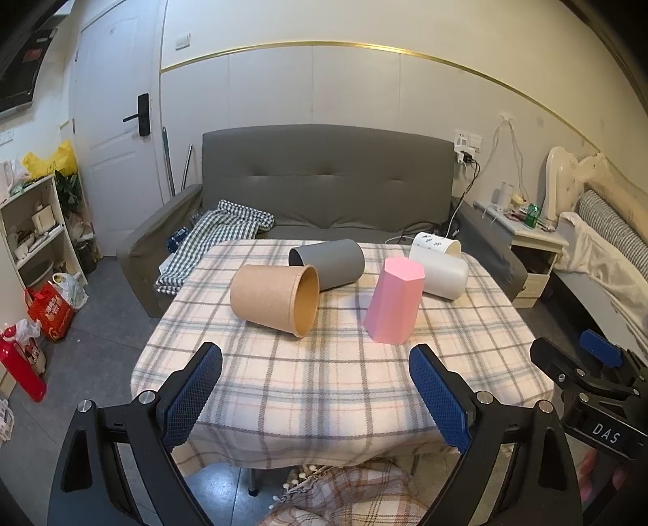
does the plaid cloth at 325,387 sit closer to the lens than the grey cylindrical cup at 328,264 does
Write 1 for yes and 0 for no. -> 1
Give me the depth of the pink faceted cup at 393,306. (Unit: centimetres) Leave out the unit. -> 27
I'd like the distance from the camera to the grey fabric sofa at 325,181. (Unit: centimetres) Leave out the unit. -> 100
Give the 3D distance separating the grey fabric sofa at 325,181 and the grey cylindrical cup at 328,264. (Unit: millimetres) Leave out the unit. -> 758
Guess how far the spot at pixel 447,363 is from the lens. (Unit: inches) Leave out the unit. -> 11
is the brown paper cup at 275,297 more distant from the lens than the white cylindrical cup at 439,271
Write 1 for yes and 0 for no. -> 0
